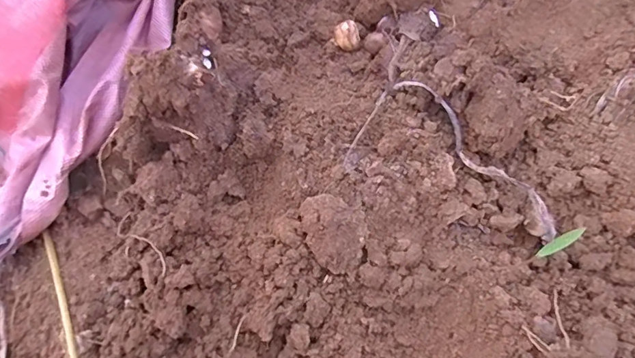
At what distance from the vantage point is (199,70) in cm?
51.1

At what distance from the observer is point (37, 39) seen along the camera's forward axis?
51.3cm

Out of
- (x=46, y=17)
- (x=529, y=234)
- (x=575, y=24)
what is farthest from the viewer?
(x=575, y=24)

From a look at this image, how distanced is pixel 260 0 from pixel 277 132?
0.835ft

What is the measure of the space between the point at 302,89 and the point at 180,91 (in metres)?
0.19

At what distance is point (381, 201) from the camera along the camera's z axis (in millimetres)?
528

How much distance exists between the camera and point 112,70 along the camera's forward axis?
576mm

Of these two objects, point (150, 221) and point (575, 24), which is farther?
point (575, 24)

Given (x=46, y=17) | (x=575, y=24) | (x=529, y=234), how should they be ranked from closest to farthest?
(x=46, y=17) < (x=529, y=234) < (x=575, y=24)

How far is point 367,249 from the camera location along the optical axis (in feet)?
1.68

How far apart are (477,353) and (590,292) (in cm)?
15.1

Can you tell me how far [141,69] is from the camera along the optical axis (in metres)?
0.49

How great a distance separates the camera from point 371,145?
1.862 ft

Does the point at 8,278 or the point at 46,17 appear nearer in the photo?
the point at 46,17

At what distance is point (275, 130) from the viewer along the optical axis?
23.00 inches

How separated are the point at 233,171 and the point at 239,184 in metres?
0.03

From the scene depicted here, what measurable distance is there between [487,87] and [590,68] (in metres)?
0.19

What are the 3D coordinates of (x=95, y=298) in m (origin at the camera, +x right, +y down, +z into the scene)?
(-0.269, 0.144, 0.535)

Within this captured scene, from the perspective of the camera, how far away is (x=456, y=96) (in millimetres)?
537

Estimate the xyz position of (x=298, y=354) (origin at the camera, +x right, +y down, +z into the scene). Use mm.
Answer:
(-21, 199, 503)

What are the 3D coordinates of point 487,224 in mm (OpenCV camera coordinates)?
(214, 57, 556)

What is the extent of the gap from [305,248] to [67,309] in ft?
0.99
